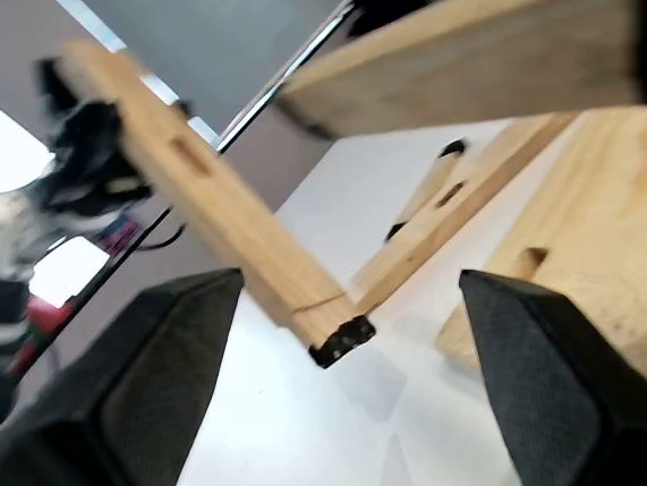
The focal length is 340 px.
Prompt: Depth reading at the spot at 626,196?
Response: That's 6.2 inches.

Prompt: What is the distance between the spot at 604,283 and the spot at 112,327, measured point to point?
Response: 6.7 inches or so.

Prompt: Is the spot at 604,283 further back in the scene than the spot at 112,327?
Response: Yes.

Prompt: Kindly provide the distance between the spot at 626,196 and the spot at 542,221.
Response: I'd say 1.5 inches.

Prompt: Tell me how far into the scene the spot at 391,232 sits, measured from the camera.
Response: Somewhere near 13.0 inches.

Prompt: Farther one, the spot at 542,221 or the spot at 519,453?
Response: The spot at 542,221 lies farther out.

Prompt: Where along the depth axis is the spot at 613,284, counting from the camera?
Response: It's roughly 5.2 inches from the lens.

Prompt: For the log: distance between the spot at 613,284 and the spot at 391,232?
Response: That's roughly 8.1 inches.

